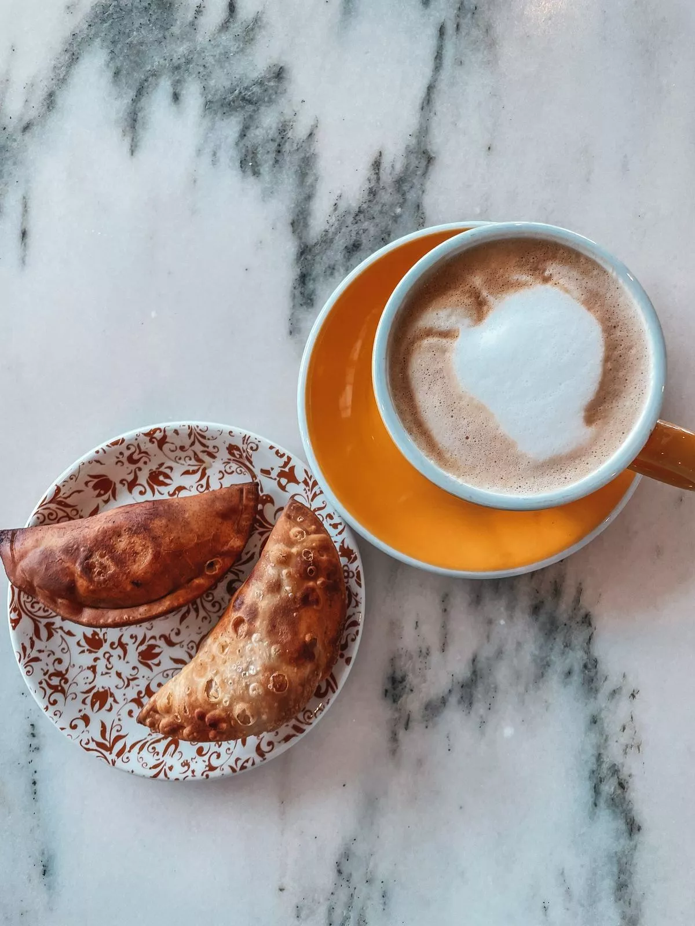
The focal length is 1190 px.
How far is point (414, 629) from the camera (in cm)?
54.1
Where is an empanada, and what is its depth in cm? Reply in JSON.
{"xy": [262, 642], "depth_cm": 50.3}
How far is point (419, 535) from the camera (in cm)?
49.7
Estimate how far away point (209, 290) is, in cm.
55.2
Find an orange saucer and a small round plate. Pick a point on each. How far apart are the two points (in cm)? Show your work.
Orange saucer: pixel (390, 475), depth: about 50.3 cm
Small round plate: pixel (169, 642), depth: about 53.1 cm
Offset across the image: about 12.2 cm
Depth offset = 53.1 - 50.3 = 2.8 cm
Straight-line distance = sqrt(offset across the image^2 + depth offset^2) = sqrt(12.2^2 + 2.8^2) = 12.5 cm
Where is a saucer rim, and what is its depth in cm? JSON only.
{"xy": [330, 489], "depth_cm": 49.6}
